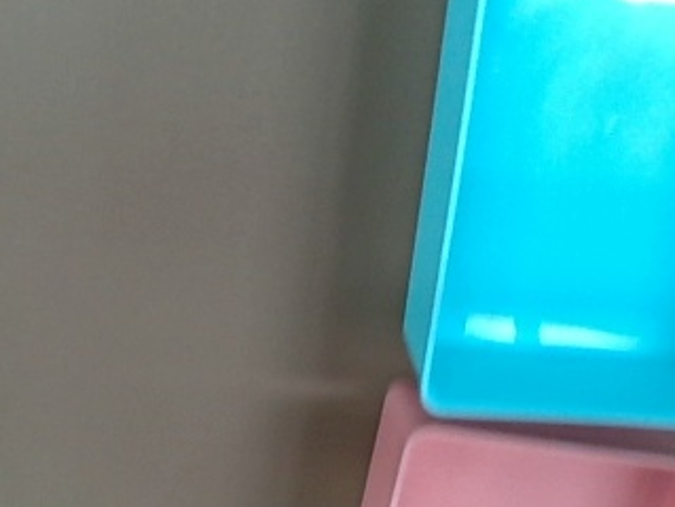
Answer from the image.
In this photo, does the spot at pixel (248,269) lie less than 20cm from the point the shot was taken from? no
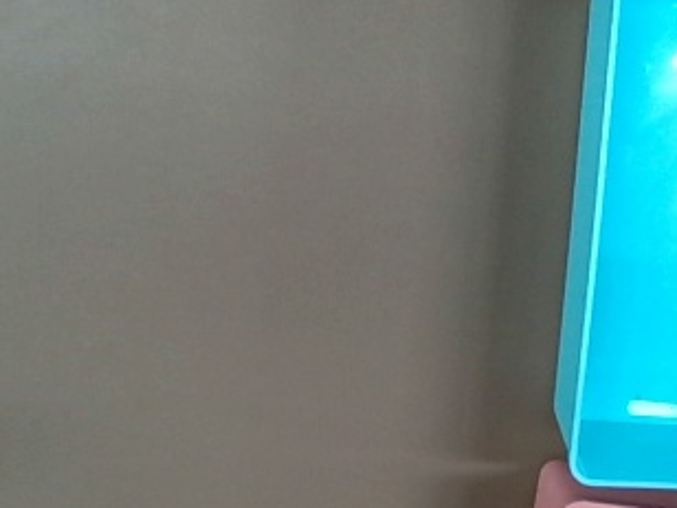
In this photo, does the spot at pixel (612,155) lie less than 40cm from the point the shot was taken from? no
